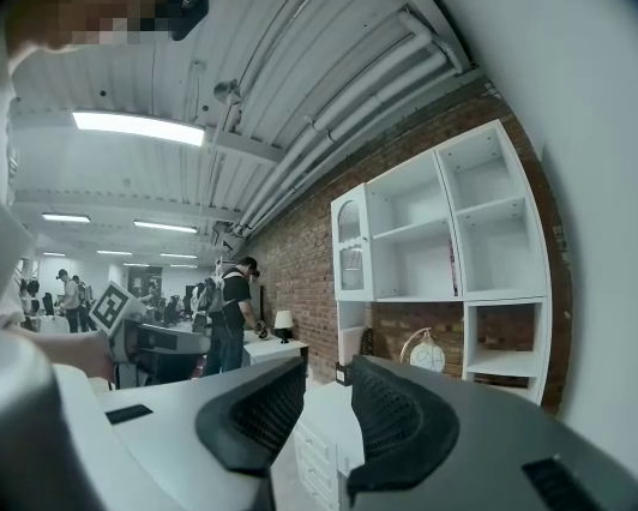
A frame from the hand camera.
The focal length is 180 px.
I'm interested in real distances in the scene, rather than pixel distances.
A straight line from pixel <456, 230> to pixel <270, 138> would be 6.6 ft long.
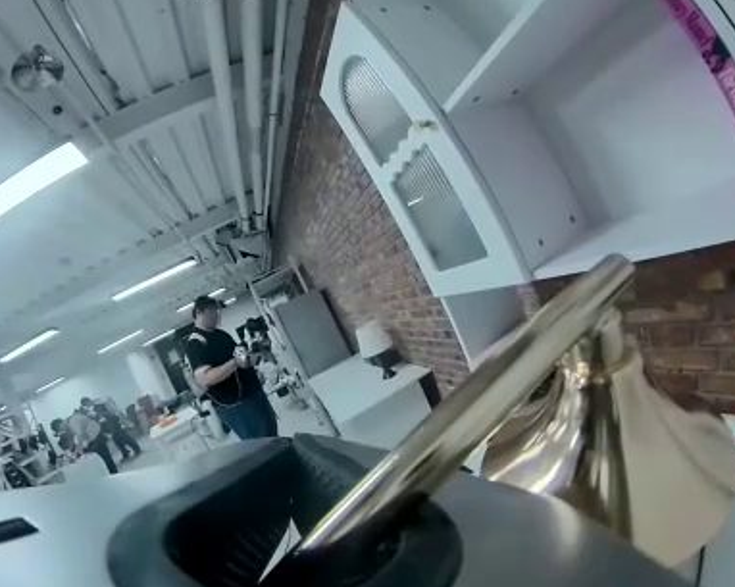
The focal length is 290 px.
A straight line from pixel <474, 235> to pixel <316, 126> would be 4.5 ft long.
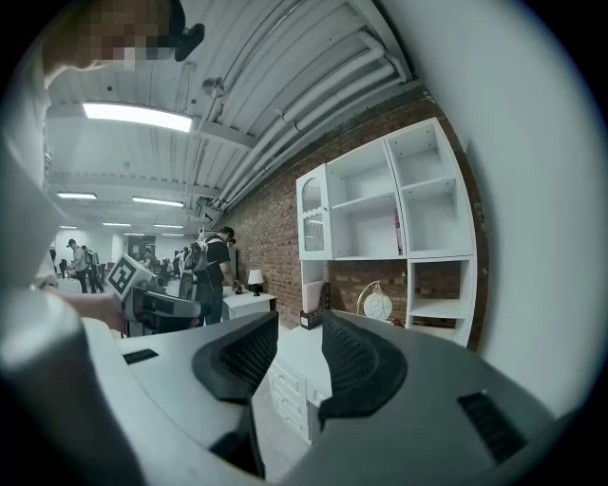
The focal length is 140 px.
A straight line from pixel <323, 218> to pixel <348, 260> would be 1.4 ft long.
